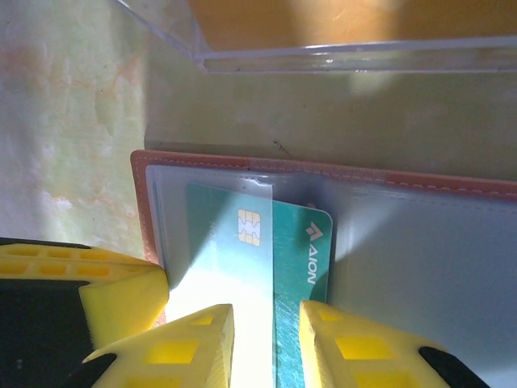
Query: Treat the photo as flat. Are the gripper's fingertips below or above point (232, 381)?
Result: above
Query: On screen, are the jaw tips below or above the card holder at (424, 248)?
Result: below
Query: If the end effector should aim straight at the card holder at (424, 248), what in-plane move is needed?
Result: right: 41 mm, up: 26 mm
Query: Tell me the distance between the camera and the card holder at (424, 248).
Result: 81 mm
